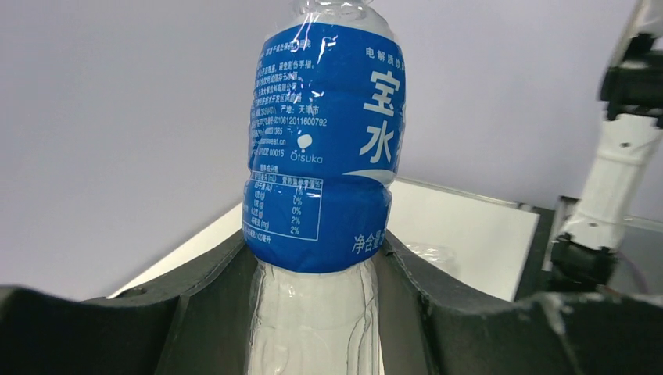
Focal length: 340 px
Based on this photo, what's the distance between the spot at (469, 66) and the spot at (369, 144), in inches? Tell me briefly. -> Around 30.8 inches.
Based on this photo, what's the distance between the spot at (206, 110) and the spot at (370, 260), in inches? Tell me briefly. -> Around 31.0 inches.
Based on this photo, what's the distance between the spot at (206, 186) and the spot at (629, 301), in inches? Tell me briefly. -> Around 35.3 inches.
